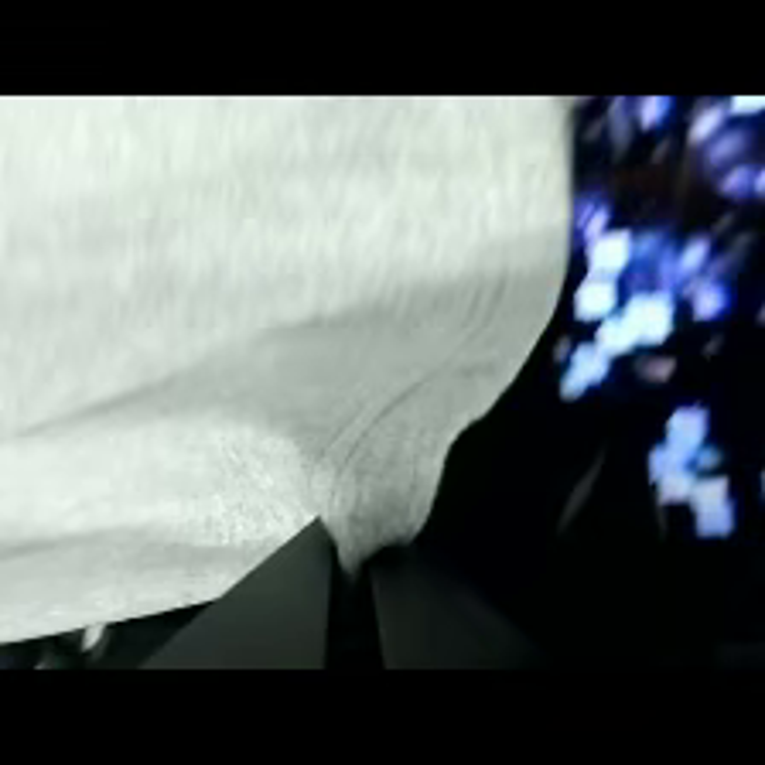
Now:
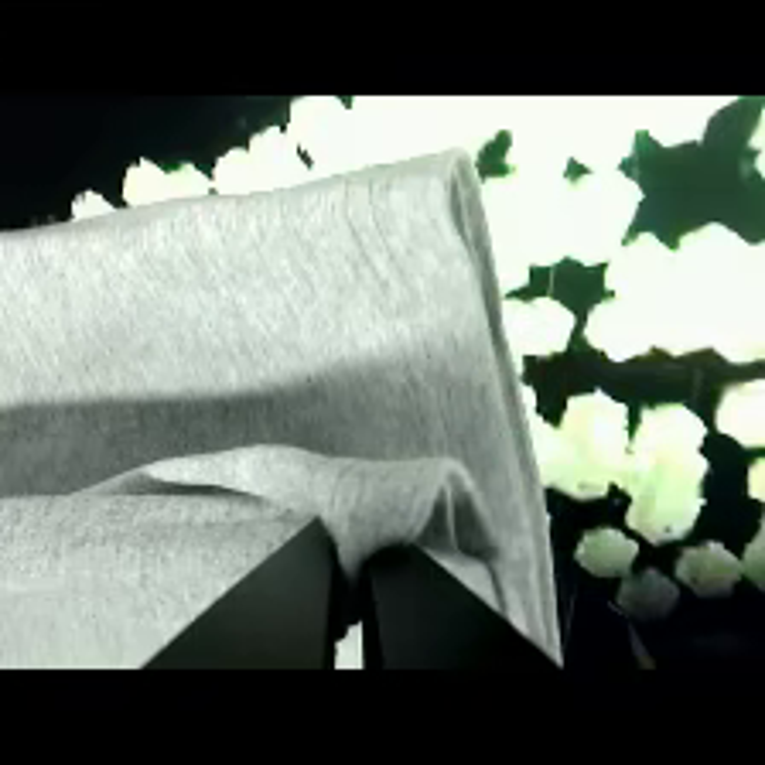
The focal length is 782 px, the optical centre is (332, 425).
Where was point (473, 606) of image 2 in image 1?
on the gripper
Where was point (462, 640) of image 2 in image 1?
on the gripper
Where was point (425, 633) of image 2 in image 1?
on the gripper
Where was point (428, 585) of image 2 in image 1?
on the gripper
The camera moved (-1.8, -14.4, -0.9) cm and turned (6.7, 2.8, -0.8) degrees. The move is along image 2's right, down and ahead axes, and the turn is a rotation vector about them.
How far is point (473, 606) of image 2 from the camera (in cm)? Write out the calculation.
In image 1: it moves with the camera, so can't triangulate
Estimated depth ≈ 13.7 cm
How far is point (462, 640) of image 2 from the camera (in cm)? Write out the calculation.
In image 1: it moves with the camera, so can't triangulate
Estimated depth ≈ 12.7 cm
